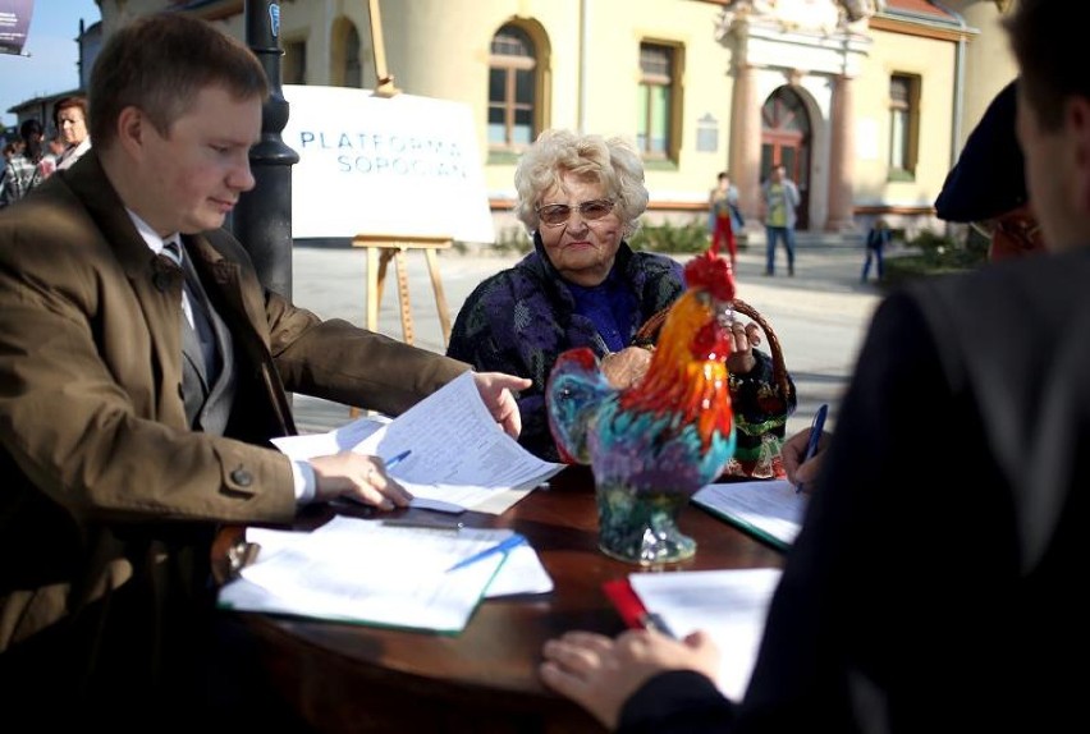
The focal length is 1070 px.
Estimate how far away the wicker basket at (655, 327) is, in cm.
232.2
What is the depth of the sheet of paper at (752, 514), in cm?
186.9
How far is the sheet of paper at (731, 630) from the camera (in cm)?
128.3
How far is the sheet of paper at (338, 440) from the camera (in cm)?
197.1
